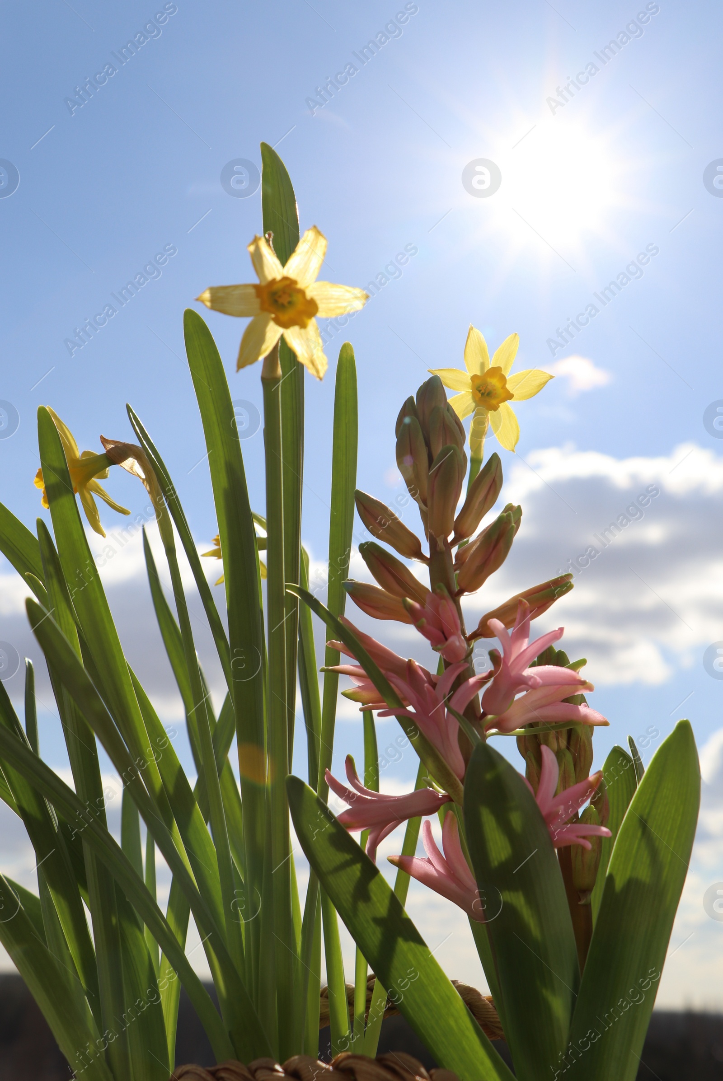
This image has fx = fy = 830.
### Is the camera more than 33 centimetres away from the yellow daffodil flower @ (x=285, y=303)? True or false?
False.

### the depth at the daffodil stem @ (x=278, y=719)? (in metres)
0.232 metres.

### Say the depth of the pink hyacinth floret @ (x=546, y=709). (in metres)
0.209 metres.

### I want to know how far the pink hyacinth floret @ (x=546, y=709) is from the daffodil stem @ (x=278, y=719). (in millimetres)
74 millimetres.

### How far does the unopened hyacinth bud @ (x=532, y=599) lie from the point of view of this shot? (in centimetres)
22.2 centimetres.

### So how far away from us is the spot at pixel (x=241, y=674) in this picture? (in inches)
9.4 inches.

